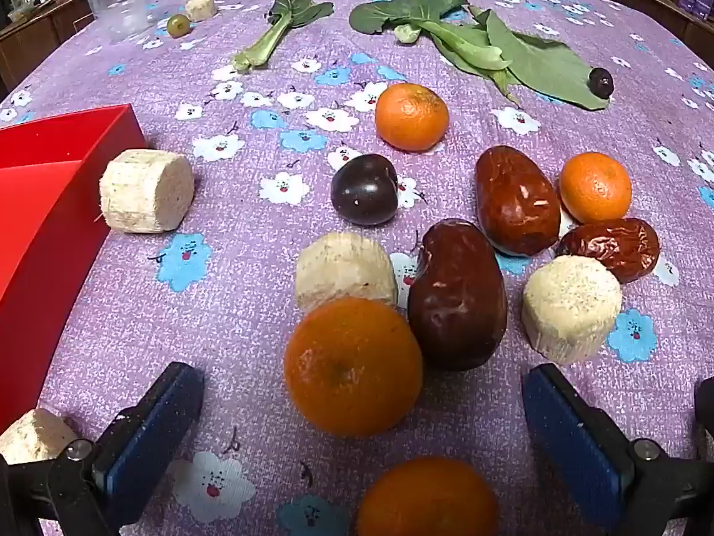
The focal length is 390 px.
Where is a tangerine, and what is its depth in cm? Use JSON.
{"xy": [352, 364], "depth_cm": 8.5}
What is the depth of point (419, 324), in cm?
10.0
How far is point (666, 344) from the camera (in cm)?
11.4
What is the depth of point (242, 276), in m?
0.135
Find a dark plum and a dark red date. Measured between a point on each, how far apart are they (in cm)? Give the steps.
Dark plum: at (364, 189), depth ~ 13.4 cm
Dark red date: at (457, 295), depth ~ 9.9 cm
Gap in the image plane ~ 4.2 cm
Depth gap = 13.4 - 9.9 = 3.5 cm
Distance = sqrt(gap in the image plane**2 + depth gap**2) = sqrt(4.2**2 + 3.5**2) = 5.5 cm
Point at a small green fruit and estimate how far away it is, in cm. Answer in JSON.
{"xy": [178, 24], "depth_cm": 27.3}
